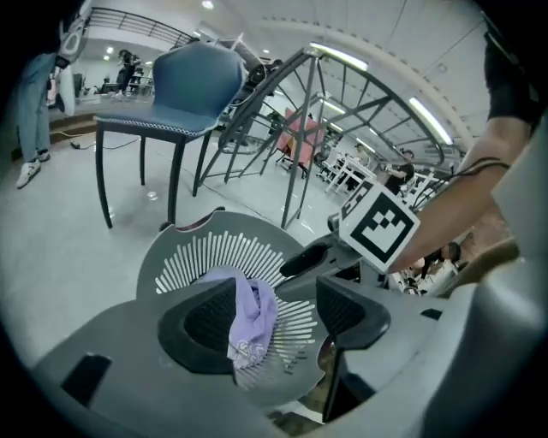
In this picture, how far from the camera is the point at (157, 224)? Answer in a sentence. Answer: The point at (157, 224) sits 43.9 cm from the camera.
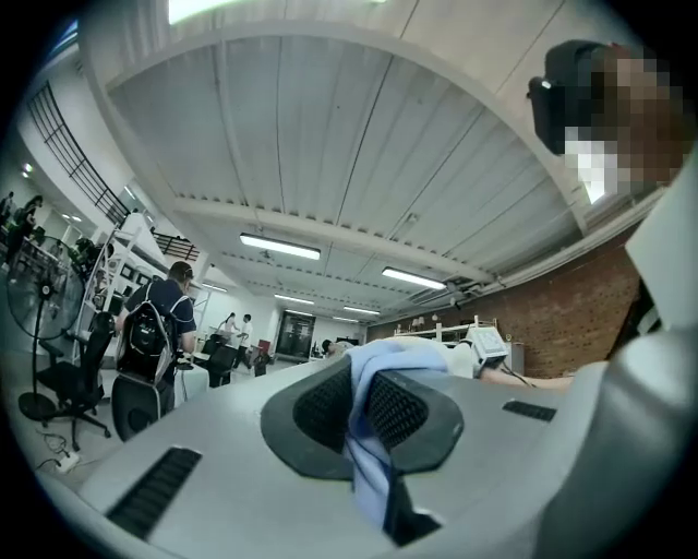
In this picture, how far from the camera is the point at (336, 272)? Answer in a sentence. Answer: The point at (336, 272) sits 364.6 cm from the camera.
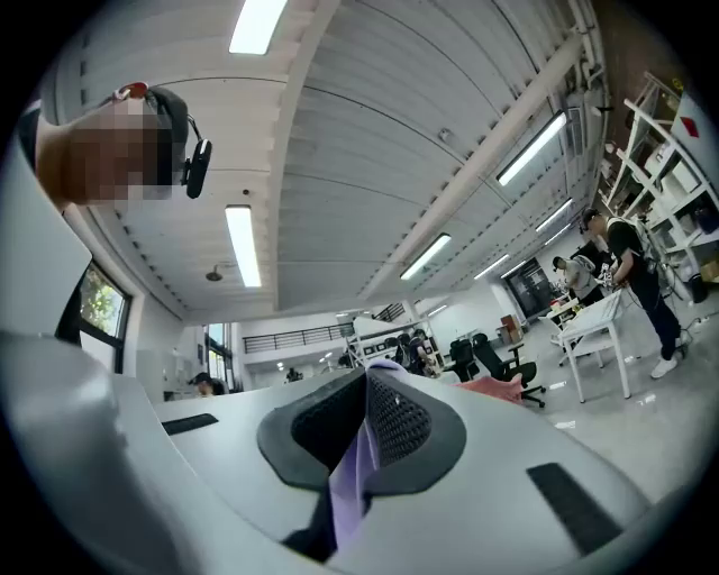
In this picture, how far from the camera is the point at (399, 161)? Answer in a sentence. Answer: The point at (399, 161) sits 143.5 cm from the camera.
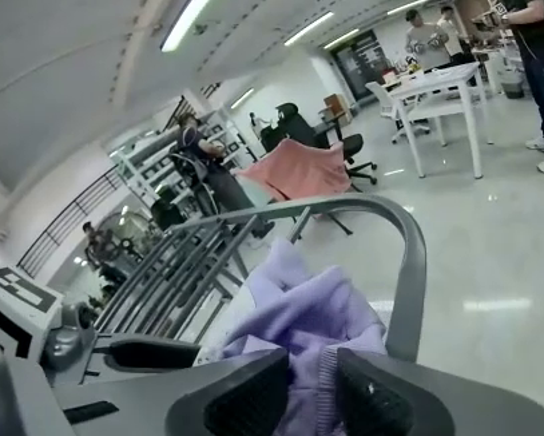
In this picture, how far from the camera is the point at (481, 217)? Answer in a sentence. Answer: The point at (481, 217) sits 82.2 cm from the camera.
